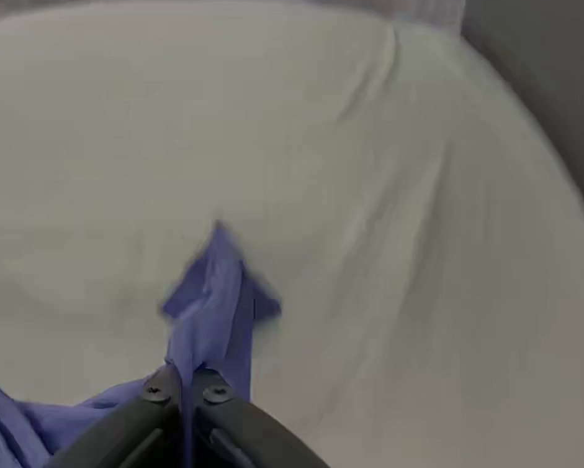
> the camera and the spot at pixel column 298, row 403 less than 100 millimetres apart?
no
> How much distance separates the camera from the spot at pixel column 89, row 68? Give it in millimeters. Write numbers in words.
five hundred seventy-seven millimetres
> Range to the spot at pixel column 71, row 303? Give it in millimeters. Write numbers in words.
three hundred seven millimetres
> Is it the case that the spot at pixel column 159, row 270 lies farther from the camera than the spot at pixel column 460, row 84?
no
